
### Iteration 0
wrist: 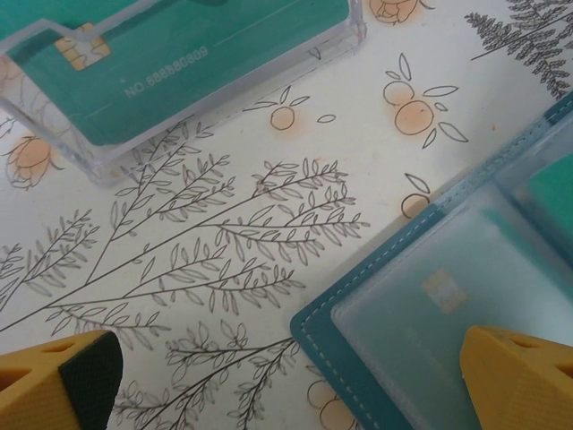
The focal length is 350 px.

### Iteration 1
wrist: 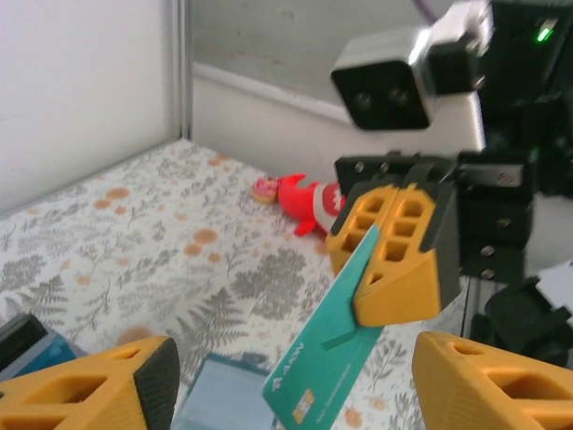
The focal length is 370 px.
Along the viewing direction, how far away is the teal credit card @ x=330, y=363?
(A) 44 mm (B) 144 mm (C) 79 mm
B
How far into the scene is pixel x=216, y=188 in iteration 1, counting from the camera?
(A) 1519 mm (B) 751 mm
B
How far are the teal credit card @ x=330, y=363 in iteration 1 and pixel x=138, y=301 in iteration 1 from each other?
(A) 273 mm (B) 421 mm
B
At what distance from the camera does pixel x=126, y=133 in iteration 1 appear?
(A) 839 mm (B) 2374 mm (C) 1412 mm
A
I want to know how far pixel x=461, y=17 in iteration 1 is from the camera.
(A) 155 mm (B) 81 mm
A
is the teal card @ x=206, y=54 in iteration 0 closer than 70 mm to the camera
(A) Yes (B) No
B
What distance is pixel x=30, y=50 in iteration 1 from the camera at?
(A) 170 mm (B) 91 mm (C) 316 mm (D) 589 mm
D
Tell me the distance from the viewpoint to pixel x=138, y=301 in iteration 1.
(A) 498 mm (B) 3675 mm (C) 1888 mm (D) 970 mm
A
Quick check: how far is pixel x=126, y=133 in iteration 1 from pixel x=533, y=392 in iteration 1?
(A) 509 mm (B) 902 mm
B
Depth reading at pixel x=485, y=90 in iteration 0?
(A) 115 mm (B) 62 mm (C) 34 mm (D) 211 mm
A
